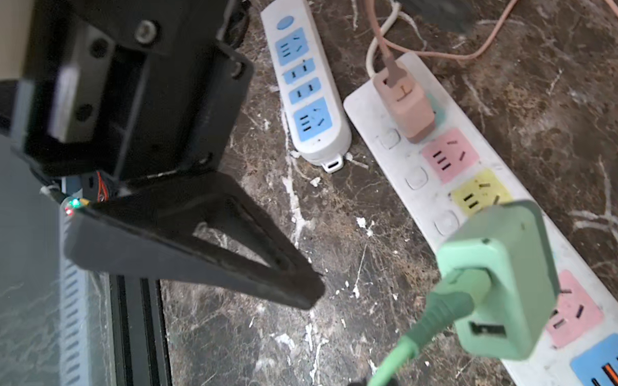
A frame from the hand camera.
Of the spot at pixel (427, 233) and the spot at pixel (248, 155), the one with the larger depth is the spot at pixel (248, 155).
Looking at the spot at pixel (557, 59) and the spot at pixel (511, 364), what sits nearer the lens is the spot at pixel (511, 364).
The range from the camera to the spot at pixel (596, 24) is 26.1 cm.
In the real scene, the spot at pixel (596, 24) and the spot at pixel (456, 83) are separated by 12.4 cm, point to point.
